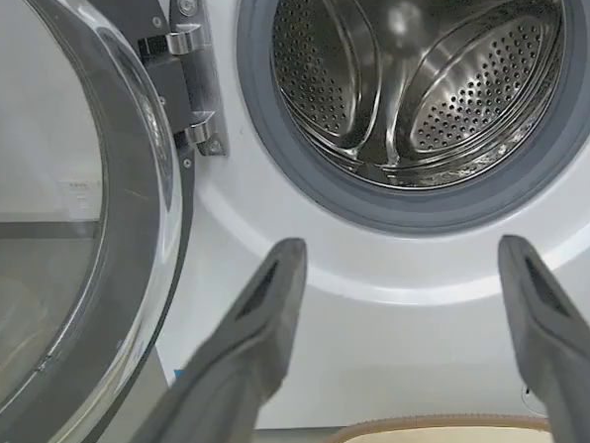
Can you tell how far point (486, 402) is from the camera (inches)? 22.9 inches
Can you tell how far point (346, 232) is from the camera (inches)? 20.1 inches
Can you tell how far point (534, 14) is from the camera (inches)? 27.3 inches
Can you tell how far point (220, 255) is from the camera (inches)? 20.6 inches
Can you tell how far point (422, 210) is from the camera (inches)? 19.5 inches
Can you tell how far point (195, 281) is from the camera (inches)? 21.4 inches
